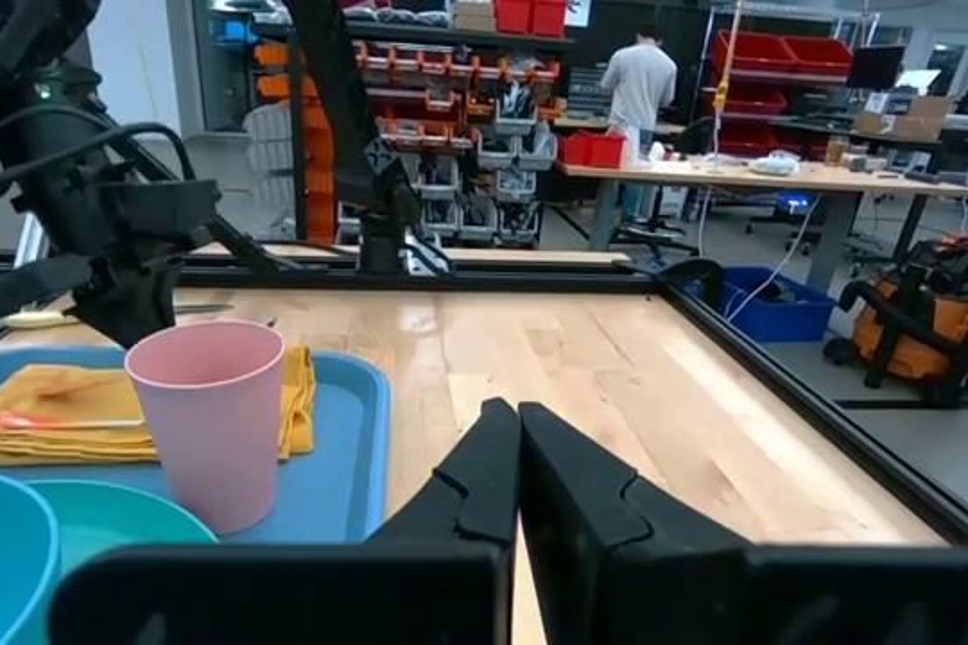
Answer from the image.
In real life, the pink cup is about 11.8 centimetres long.
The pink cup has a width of 6.6 centimetres.
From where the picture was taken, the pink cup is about 28.5 centimetres away.
